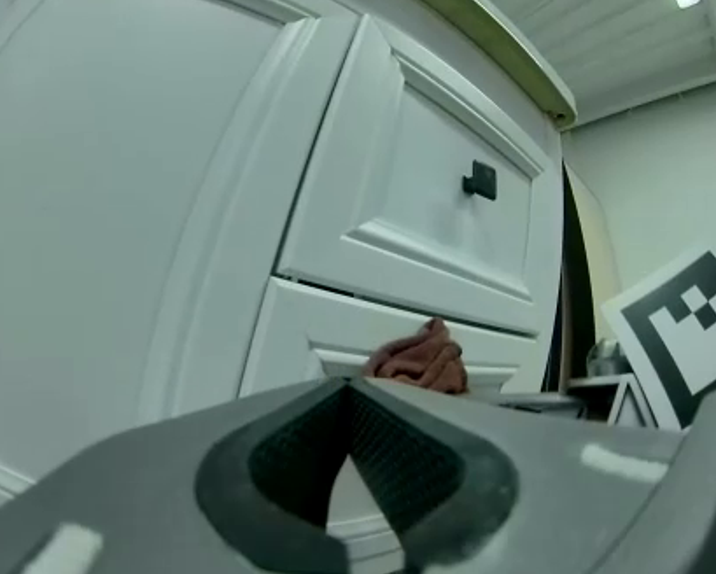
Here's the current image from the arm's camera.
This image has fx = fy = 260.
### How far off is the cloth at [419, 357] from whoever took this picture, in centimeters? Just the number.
16.0

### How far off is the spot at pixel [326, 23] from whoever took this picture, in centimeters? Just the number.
13.9

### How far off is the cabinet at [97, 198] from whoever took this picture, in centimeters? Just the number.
9.6

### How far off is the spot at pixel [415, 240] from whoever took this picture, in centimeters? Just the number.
18.5

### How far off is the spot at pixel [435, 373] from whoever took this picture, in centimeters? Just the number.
14.8

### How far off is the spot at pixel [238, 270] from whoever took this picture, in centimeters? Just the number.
13.1

